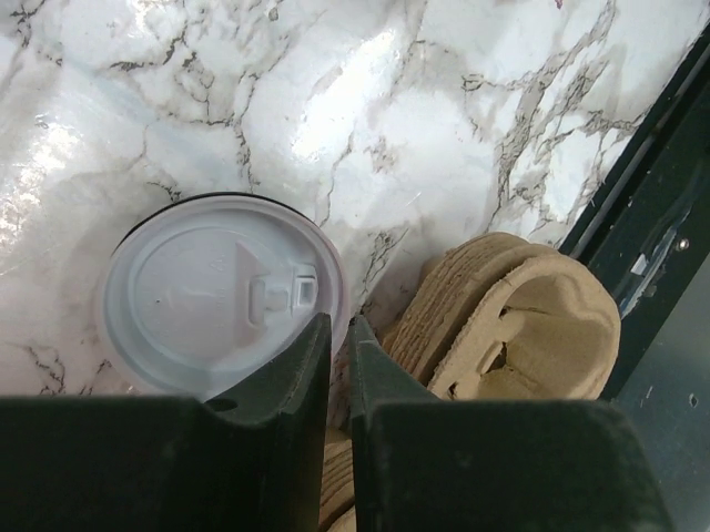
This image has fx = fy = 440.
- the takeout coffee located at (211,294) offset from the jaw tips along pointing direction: 0.026 m
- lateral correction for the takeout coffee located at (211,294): left
